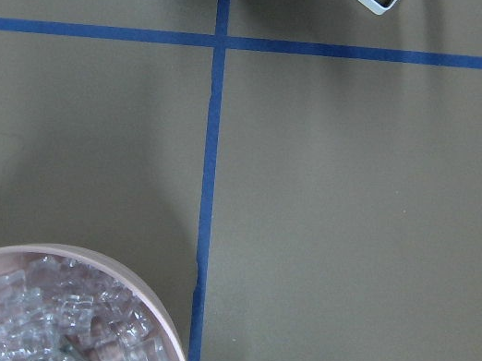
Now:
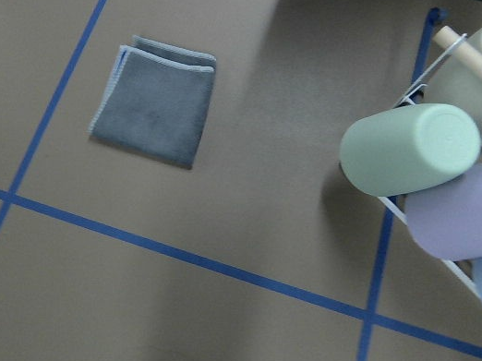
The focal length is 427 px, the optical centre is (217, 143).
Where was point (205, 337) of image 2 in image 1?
[36, 108]
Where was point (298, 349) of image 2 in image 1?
[146, 96]
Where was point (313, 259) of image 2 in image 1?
out of view
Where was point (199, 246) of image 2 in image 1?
[4, 8]
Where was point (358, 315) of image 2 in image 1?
[208, 42]
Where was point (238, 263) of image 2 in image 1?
[56, 16]
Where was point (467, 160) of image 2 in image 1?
out of view
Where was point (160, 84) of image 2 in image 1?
out of view
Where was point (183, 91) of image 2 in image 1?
out of view
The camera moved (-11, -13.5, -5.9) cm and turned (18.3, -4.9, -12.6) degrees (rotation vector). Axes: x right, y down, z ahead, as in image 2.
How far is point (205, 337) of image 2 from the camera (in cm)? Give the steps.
In image 1: (36, 108)
Lens distortion: small
Without the rotation = (36, 108) rotated by (-18.3, 4.9, 12.6) degrees = (73, 210)
Parallax in x = 73 - 205 = -132 px
Pixels from centre = 73 - 217 = -144 px
Depth = (focal length * move right - pixels from centre * move ahead) / parallax = (427 * (-11) - (-144) * (-5.9)) / (-132) = (-4697 - 849.6) / (-132) = -5546.6 / (-132) = 42.0 cm
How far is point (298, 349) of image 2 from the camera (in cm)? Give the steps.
In image 1: (146, 96)
Lens distortion: small
Without the rotation = (146, 96) rotated by (-18.3, 4.9, 12.6) degrees = (179, 222)
Parallax in y = 222 - 349 = -127 px
Pixels from centre = 222 - 143 = 79 px
Depth = (focal length * move down - pixels from centre * move ahead) / parallax = (427 * (-13.5) - 79 * (-5.9)) / (-127) = (-5764.5 - (-466.1)) / (-127) = -5298.4 / (-127) = 41.7 cm
